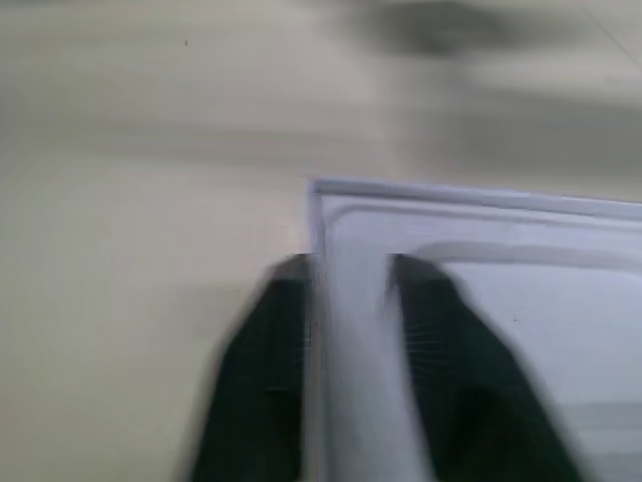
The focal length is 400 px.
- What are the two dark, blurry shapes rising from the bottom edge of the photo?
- The gripper's fingers
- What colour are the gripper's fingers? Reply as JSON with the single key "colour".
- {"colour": "black"}
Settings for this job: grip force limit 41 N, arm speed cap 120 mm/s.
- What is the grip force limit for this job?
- 41 N
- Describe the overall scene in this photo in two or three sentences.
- A blurry close-up looks down on a pale surface, with the corner of a whitish, raised-rim object reaching in from the right. Two dark gripper fingers come up from the bottom of the frame, one on either side of the object's left rim. Soft grey shadows fall across the surface near the top.
- Range to pixel (542, 222)? Use m.
- It's 0.134 meters away.
